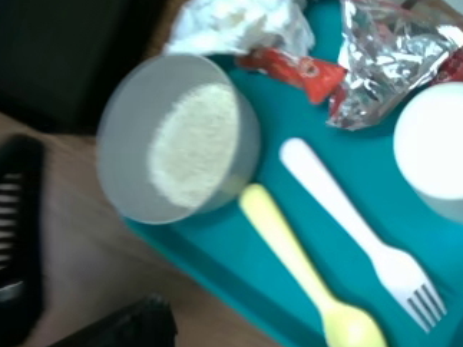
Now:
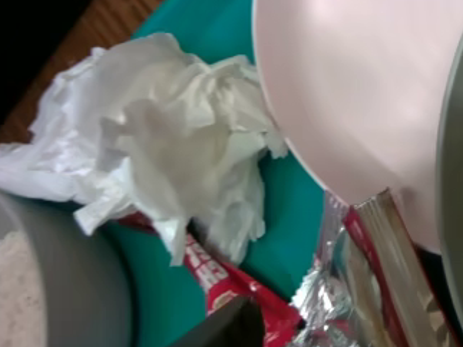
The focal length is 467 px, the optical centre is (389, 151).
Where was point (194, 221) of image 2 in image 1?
[279, 42]
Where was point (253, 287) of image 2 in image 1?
[318, 62]
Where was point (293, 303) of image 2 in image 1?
[337, 62]
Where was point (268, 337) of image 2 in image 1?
[333, 76]
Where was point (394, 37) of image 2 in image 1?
out of view
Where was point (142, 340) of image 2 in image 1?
[266, 127]
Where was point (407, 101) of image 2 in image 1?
out of view
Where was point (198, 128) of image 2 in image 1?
out of view
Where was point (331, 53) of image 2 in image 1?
out of view
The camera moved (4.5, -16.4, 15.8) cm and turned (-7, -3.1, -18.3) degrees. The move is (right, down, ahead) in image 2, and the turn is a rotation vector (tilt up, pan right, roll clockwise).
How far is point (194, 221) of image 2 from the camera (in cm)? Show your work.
Match in image 1: (279, 42)
Lens distortion: small
Without the rotation = (279, 42) rotated by (7, 3.1, 18.3) degrees = (351, -44)
Shift in y = -44 − 221 = -265 px
Pixels from centre = -44 − 151 = -195 px
Depth = (focal length × move down − pixels from centre × move ahead) ÷ shift = (467 × (-16.4) − (-195) × 15.8) ÷ (-265) = (-7658.8 − (-3081)) ÷ (-265) = -4577.8 ÷ (-265) = 17.3 cm
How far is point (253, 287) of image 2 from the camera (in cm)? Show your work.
Match in image 1: (318, 62)
Lens distortion: small
Without the rotation = (318, 62) rotated by (7, 3.1, 18.3) degrees = (383, -12)
Shift in y = -12 − 287 = -299 px
Pixels from centre = -12 − 151 = -163 px
Depth = (focal length × move down − pixels from centre × move ahead) ÷ shift = (467 × (-16.4) − (-163) × 15.8) ÷ (-299) = (-7658.8 − (-2575.4)) ÷ (-299) = -5083.4 ÷ (-299) = 17.0 cm
